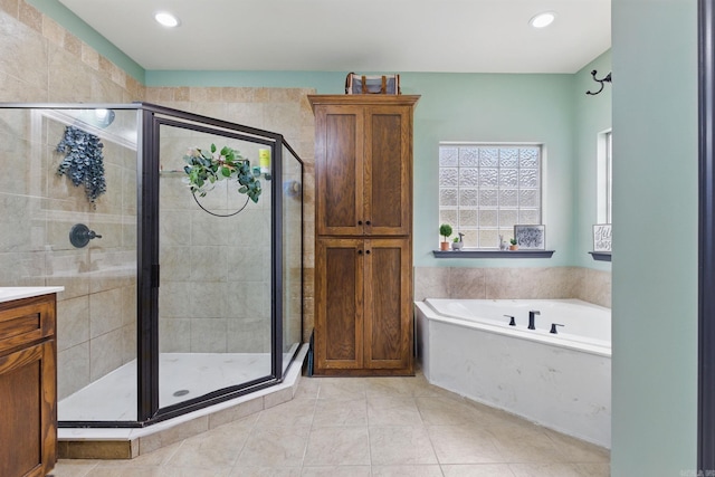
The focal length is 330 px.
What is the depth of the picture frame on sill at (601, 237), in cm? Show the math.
Edge pixels: (602, 223), (602, 252)
Physical size: about 22.8 cm
Size in pixels = 252 - 223 = 29 px
Depth = focal length * physical size / size in pixels = 330 * 22.8 / 29 = 259.4 cm
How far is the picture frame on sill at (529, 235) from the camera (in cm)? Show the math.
Edge pixels: (513, 237), (545, 237)
Physical size: about 28.5 cm
Size in pixels = 545 - 513 = 32 px
Depth = focal length * physical size / size in pixels = 330 * 28.5 / 32 = 293.9 cm
